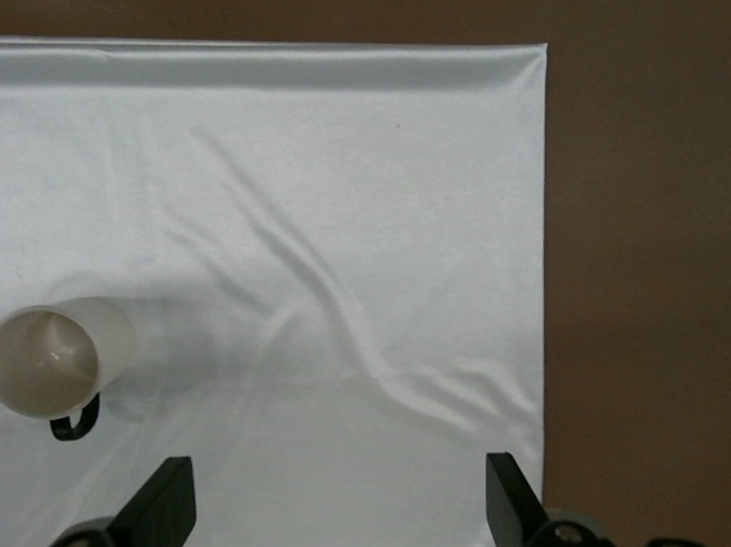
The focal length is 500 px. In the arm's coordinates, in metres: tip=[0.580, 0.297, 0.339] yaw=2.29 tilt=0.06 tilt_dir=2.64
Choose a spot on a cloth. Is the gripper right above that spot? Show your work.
Cloth: at (308, 218)
Where the gripper would land: (341, 308)
Error right in the picture ≈ -0.030 m
Error up in the picture ≈ 0.092 m
Picture right, in the arm's axes = (cos(yaw), sin(yaw)) = (cos(2.29), sin(2.29)) = (-0.659, 0.752)
Picture up, in the arm's axes = (-sin(yaw), cos(yaw)) = (-0.752, -0.659)
Move = error right · picture right + error up · picture up = -0.030 · (-0.659, 0.752) + 0.092 · (-0.752, -0.659) = (-0.049, -0.083) m
Target = tip + move = (0.580, 0.297) + (-0.049, -0.083) = (0.531, 0.214) m
Distance to move = √((-0.049)² + (-0.083)²) = 0.096 m
Lined up (within 0.02 m)? 0.096 ≥ 0.02, so no
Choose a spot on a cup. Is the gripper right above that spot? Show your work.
Cup: at (51, 356)
Where the gripper would land: (341, 308)
Error right in the picture ≈ -0.281 m
Error up in the picture ≈ -0.038 m
Picture right, in the arm's axes = (cos(yaw), sin(yaw)) = (cos(2.29), sin(2.29)) = (-0.659, 0.752)
Picture up, in the arm's axes = (-sin(yaw), cos(yaw)) = (-0.752, -0.659)
Move = error right · picture right + error up · picture up = -0.281 · (-0.659, 0.752) + (-0.038) · (-0.752, -0.659) = (0.214, -0.186) m
Target = tip + move = (0.580, 0.297) + (0.214, -0.186) = (0.794, 0.111) m
Distance to move = √(0.214² + (-0.186)²) = 0.284 m
Lined up (within 0.02 m)? 0.284 ≥ 0.02, so no
